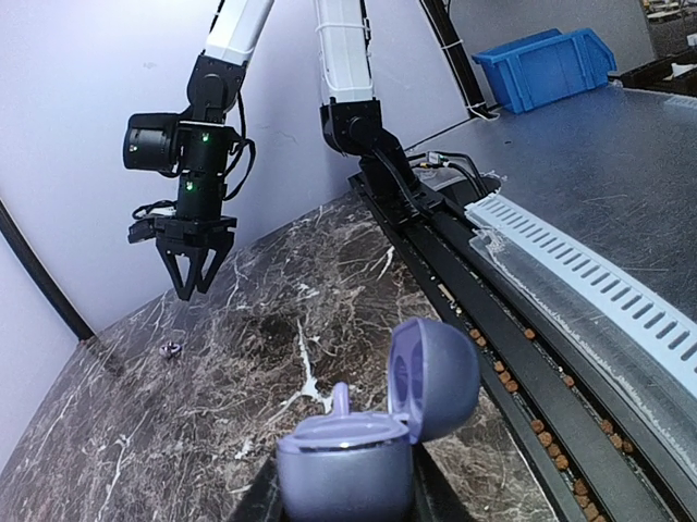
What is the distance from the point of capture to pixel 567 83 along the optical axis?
20.57 inches

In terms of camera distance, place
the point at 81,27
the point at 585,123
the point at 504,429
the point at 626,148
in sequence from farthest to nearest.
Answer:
the point at 81,27 → the point at 585,123 → the point at 626,148 → the point at 504,429

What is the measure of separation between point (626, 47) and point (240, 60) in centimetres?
119.1

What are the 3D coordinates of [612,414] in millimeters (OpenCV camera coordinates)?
(137, 77, 142)

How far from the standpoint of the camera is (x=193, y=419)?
301 mm

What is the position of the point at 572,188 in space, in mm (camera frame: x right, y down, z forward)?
(230, -73, 315)

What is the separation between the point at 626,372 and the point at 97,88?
0.845 metres

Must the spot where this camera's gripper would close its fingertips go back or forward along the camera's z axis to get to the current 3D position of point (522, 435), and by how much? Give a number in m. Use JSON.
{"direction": "forward", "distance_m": 0.071}

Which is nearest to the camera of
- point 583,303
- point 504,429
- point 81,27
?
point 504,429

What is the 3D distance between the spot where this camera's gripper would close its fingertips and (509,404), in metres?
0.132

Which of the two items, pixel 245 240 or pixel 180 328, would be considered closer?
pixel 180 328

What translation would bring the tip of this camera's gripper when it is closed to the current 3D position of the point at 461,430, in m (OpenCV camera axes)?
(0.065, 0.039, 0.092)

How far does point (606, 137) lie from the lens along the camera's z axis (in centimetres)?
36.1

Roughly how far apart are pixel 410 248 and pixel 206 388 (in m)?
0.252

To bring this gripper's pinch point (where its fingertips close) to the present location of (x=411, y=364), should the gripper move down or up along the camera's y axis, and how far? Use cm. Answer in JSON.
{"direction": "up", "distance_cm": 3.4}

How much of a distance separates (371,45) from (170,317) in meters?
0.587

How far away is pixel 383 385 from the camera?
0.795 feet

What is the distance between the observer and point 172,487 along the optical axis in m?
0.236

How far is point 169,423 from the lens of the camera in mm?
310

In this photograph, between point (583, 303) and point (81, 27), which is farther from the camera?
point (81, 27)

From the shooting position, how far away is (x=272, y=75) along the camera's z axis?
0.605 m

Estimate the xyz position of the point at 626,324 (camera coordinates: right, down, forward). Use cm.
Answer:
(17.1, 3.7, 17.4)

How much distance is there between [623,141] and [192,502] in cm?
55.3

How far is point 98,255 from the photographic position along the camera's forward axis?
0.703 meters

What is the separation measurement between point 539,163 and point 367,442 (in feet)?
1.408

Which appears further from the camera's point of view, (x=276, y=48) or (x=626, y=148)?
(x=276, y=48)

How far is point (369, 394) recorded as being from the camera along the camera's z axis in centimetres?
24.2
